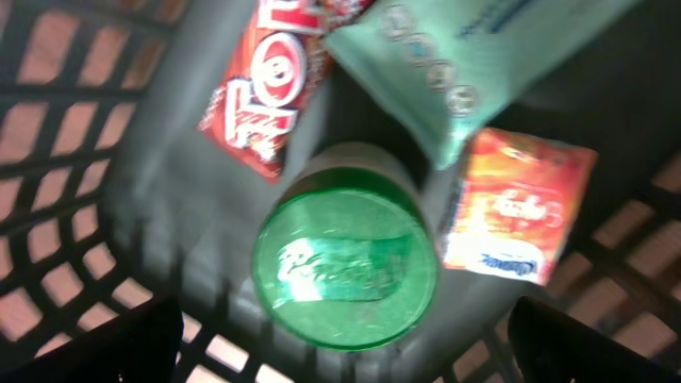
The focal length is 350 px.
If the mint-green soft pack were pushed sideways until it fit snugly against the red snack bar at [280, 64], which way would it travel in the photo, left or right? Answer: left
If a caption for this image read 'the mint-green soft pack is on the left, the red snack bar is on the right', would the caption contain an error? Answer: yes
